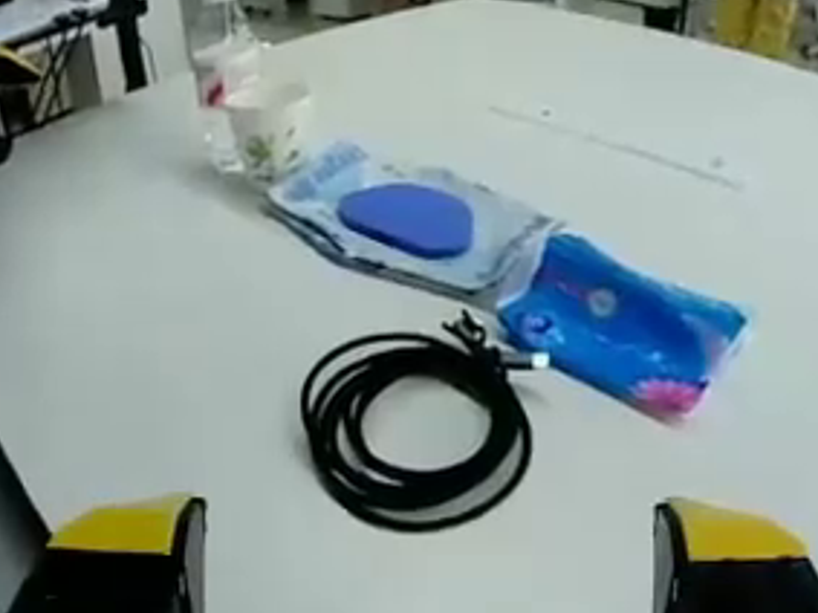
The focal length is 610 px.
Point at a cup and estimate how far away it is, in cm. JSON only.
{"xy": [267, 114], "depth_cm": 46.2}
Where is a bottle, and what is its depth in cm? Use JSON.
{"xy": [224, 44], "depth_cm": 48.4}
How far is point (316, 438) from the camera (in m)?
0.282
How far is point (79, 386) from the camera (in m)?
0.317
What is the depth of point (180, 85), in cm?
79.5
